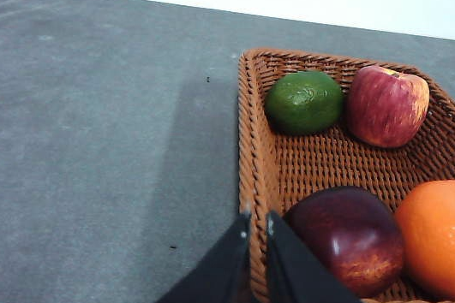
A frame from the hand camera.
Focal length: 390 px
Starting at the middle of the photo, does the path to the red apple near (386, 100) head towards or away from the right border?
towards
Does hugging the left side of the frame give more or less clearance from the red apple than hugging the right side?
more
